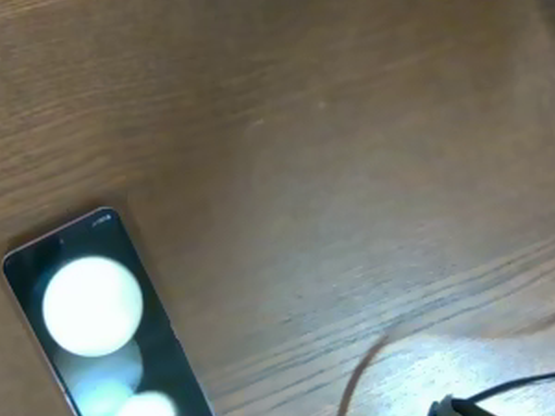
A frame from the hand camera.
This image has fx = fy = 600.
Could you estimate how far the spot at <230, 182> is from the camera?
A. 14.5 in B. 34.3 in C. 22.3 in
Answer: A
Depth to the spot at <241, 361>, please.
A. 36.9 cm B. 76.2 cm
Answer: A
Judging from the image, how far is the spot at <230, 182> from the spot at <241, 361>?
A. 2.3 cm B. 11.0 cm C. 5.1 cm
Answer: B
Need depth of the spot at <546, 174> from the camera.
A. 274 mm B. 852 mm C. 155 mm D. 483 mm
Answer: D
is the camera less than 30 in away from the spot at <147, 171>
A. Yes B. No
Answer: A
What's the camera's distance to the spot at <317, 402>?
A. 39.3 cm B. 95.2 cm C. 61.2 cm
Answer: A
